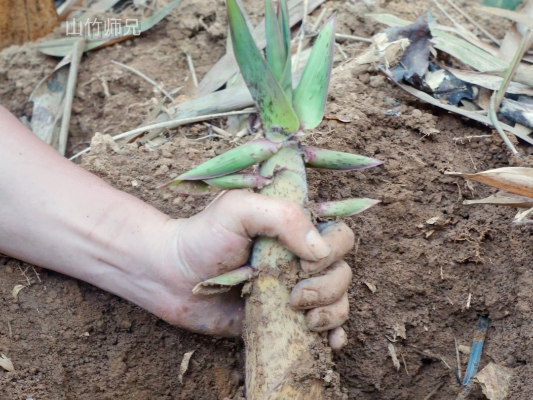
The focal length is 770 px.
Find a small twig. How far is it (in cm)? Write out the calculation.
Location: (169, 126)
Edge pixels: (68, 159), (252, 110)
Apparent size = √((252 − 68)² + (159 − 110)²) = 190 px
Physical size ≈ 12.2 cm
Distance from the camera = focal length × physical size / apparent size = 770 × 12.2 / 190 = 49.4 cm
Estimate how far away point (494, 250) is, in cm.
43.5
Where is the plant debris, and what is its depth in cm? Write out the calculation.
Location: (184, 365)
Edge pixels: (179, 382), (193, 350)
Apparent size = √((193 − 179)² + (382 − 350)²) = 35 px
Physical size ≈ 2.0 cm
Distance from the camera = focal length × physical size / apparent size = 770 × 2.0 / 35 = 44.0 cm
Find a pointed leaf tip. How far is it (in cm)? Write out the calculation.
Location: (316, 79)
Edge pixels: (304, 128), (334, 14)
Apparent size = √((334 − 304)² + (128 − 14)²) = 118 px
Physical size ≈ 6.0 cm
Distance from the camera = focal length × physical size / apparent size = 770 × 6.0 / 118 = 39.2 cm
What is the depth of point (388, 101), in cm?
47.7
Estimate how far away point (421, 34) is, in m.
0.49
